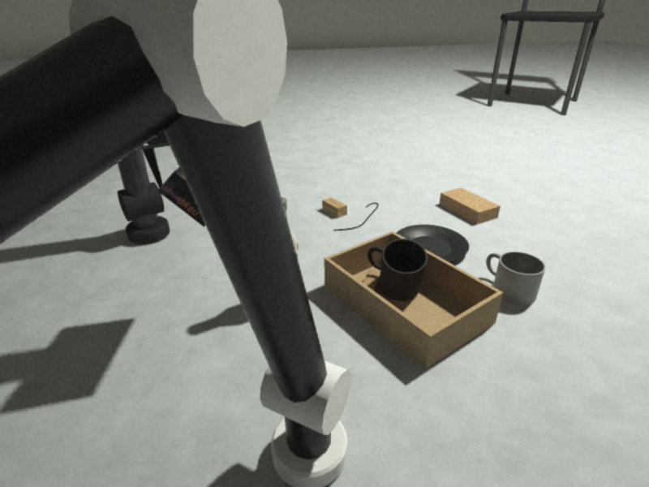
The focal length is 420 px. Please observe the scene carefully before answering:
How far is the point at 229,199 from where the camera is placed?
0.284 m

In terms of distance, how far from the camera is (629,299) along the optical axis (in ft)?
2.943

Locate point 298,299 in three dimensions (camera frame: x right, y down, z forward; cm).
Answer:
(-2.3, 5.1, 38.4)

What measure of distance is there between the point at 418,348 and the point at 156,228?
29.52 inches

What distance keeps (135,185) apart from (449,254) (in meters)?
0.797

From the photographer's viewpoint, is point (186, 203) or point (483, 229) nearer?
point (186, 203)

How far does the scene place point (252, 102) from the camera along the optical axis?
0.791 feet

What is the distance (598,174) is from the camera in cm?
150.8

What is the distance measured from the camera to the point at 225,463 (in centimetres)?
59.5

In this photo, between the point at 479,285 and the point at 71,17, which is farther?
the point at 479,285

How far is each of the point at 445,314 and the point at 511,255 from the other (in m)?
0.211

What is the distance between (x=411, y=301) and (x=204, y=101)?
750 mm

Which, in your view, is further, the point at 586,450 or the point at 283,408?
the point at 586,450

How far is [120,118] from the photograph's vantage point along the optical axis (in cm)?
21.2

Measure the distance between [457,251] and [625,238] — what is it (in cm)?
46.7

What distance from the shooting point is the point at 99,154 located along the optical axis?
0.215 meters

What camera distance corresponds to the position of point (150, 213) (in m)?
1.102

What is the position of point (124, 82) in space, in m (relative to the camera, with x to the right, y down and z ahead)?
(-0.098, -0.079, 0.207)

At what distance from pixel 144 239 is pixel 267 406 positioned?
28.84 inches

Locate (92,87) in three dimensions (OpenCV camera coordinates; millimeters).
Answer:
(-110, -74, 201)

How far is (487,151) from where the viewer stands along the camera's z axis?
1.734 meters

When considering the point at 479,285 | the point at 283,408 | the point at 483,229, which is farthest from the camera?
the point at 483,229

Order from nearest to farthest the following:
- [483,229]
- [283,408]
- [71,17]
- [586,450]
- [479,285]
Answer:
[71,17], [283,408], [586,450], [479,285], [483,229]
